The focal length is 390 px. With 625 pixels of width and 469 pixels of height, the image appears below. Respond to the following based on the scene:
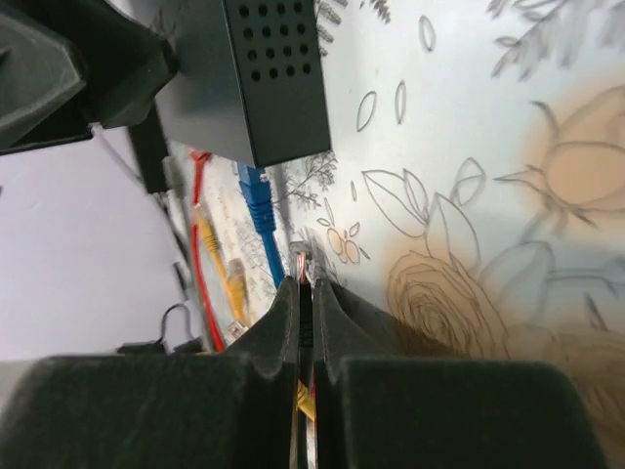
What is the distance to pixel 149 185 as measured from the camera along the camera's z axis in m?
0.416

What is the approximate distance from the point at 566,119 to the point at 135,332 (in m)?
0.910

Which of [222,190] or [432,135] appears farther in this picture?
[222,190]

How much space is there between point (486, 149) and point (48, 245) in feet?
2.713

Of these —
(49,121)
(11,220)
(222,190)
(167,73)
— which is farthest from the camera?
(11,220)

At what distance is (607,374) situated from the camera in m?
0.062

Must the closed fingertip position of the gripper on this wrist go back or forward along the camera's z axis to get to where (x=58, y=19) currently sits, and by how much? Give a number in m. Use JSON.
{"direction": "forward", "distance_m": 0.030}

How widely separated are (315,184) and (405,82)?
0.057m

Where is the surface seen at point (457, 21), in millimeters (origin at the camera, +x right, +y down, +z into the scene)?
(25, -38, 66)

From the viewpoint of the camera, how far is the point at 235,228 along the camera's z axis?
25.7 cm

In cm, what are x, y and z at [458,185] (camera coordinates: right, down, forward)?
(2.9, -1.1, 7.7)

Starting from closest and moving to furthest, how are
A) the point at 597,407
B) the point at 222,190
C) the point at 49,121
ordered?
1. the point at 597,407
2. the point at 49,121
3. the point at 222,190

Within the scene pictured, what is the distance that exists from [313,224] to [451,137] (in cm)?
7.6

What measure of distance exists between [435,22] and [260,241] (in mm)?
159

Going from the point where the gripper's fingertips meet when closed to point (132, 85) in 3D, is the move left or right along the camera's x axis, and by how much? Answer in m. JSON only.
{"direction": "left", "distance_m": 0.079}

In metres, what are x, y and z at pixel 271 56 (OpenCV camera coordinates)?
(-0.011, -0.049, 0.102)

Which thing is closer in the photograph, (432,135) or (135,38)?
(432,135)

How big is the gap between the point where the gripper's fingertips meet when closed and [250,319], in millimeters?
166

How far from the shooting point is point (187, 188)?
384 millimetres

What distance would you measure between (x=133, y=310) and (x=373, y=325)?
0.806 meters

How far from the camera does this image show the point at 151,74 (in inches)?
6.26

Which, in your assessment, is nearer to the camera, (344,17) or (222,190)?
(344,17)

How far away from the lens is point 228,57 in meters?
0.100

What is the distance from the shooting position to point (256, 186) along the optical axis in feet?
0.487

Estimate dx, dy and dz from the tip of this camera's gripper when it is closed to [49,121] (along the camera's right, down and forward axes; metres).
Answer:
(-0.127, -0.076, 0.036)

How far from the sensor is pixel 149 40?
15.3cm

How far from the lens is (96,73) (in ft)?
0.587
